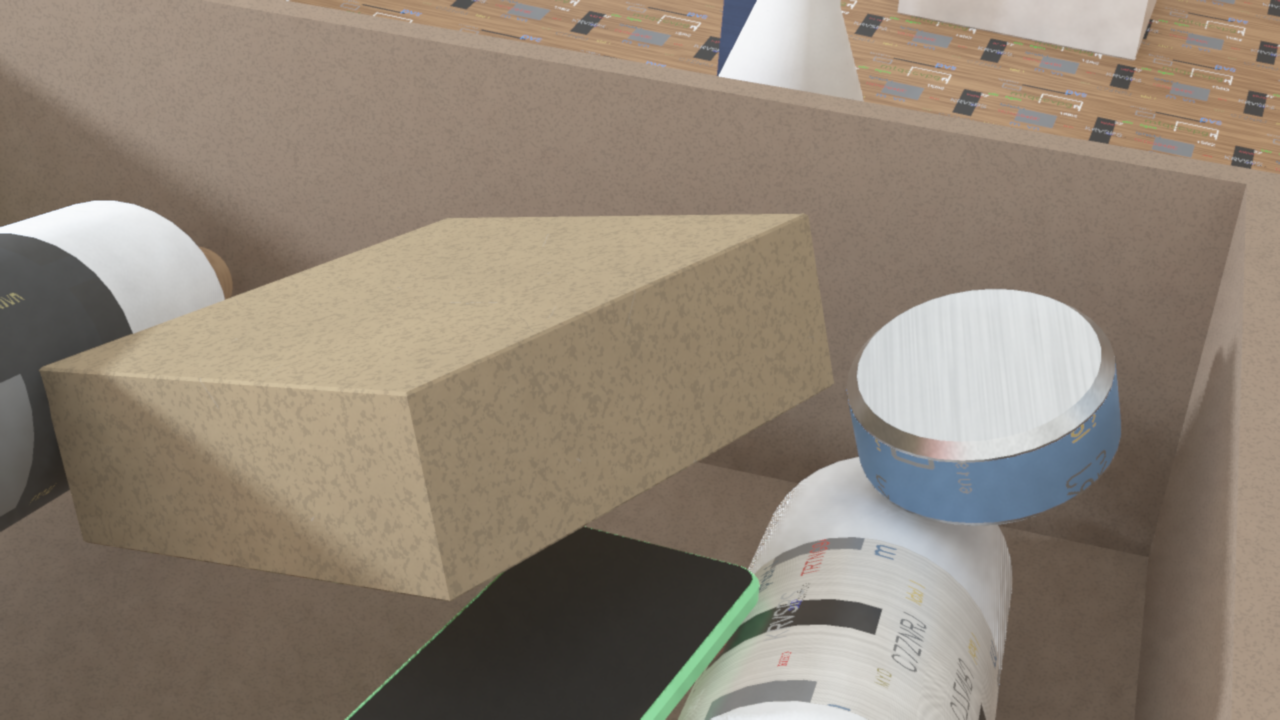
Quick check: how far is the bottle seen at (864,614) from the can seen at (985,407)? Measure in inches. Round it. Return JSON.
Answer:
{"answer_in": 4}
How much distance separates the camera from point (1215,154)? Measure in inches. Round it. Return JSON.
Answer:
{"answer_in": 114}
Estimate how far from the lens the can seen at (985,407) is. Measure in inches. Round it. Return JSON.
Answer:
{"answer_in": 24}
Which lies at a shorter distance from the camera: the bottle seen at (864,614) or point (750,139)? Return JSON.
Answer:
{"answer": "bottle seen at (864,614)"}
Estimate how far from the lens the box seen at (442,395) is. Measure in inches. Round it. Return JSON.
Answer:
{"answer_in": 19}
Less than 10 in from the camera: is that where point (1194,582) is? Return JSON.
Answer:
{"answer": false}
